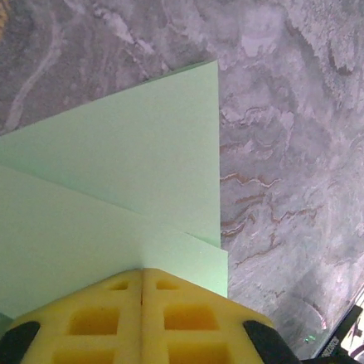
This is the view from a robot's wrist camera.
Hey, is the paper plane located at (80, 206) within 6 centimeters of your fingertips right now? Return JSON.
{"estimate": true}

